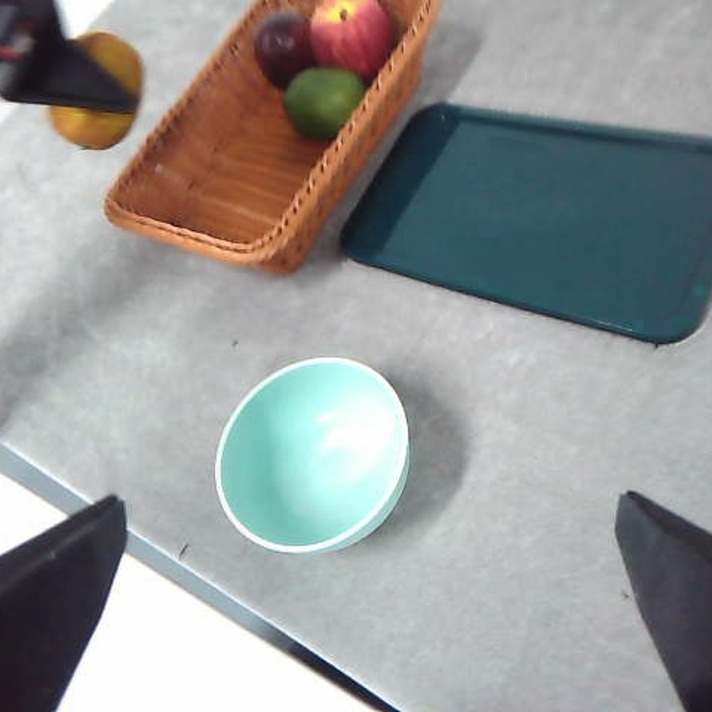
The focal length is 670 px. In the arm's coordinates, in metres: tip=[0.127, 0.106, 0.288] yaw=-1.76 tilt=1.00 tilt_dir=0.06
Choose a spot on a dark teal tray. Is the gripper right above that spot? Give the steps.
Dark teal tray: at (598, 226)
Going straight down, the gripper lands at: (559, 694)
Error right in the image: about 0.070 m
Error up in the image: about 0.285 m
Image right, in the arm's axes = (cos(yaw), sin(yaw)) = (cos(-1.76), sin(-1.76)) = (-0.188, -0.982)
Image up, in the arm's axes = (-sin(yaw), cos(yaw)) = (0.982, -0.188)
Move = error right * image right + error up * image up = 0.070 * (-0.188, -0.982) + 0.285 * (0.982, -0.188) = (0.267, -0.122) m
Goal = tip + move = (0.127, 0.106) + (0.267, -0.122) = (0.394, -0.016) m
Distance to move = sqrt(0.267^2 + (-0.122)^2) = 0.294 m
Lined up (within 0.02 m)? 0.294 >= 0.02, so no
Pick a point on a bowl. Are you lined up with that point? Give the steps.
Bowl: at (310, 466)
Going straight down, the gripper lands at: (559, 694)
Error right in the image: about -0.137 m
Error up in the image: about 0.136 m
Image right, in the arm's axes = (cos(yaw), sin(yaw)) = (cos(-1.76), sin(-1.76)) = (-0.188, -0.982)
Image up, in the arm's axes = (-sin(yaw), cos(yaw)) = (0.982, -0.188)
Move = error right * image right + error up * image up = -0.137 * (-0.188, -0.982) + 0.136 * (0.982, -0.188) = (0.159, 0.109) m
Goal = tip + move = (0.127, 0.106) + (0.159, 0.109) = (0.286, 0.215) m
Distance to move = sqrt(0.159^2 + 0.109^2) = 0.193 m
Lined up (within 0.02 m)? 0.193 >= 0.02, so no
